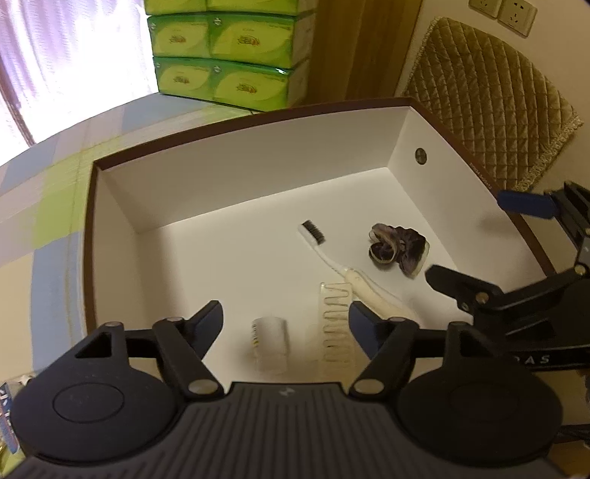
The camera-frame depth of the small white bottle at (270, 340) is 9 inches.
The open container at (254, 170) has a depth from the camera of 11 inches.
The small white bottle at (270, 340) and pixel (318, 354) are 2 inches apart.
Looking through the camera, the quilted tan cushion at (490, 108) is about 18 inches away.
